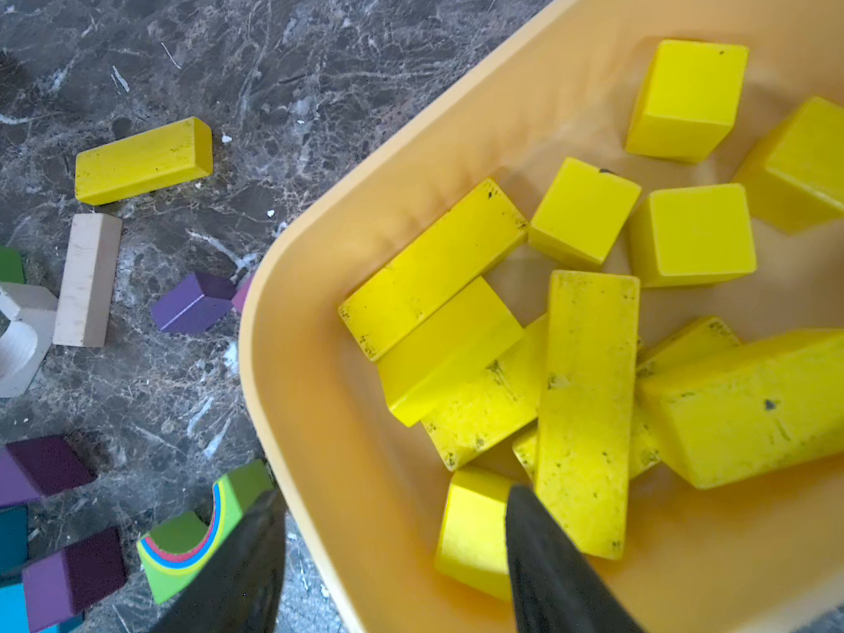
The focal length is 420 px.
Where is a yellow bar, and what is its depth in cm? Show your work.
Pixel: (164, 157)
Edge pixels: (135, 135), (150, 190)
Span in the image = √((150 - 135)² + (190 - 135)²) = 57 px
Real span ≈ 3.3 cm
Distance from the camera = focal length × real span / span in the image = 420 × 3.3 / 57 = 24.3 cm
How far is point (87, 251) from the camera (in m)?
0.249
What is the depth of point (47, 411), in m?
0.258
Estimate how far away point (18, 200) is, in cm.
29.5
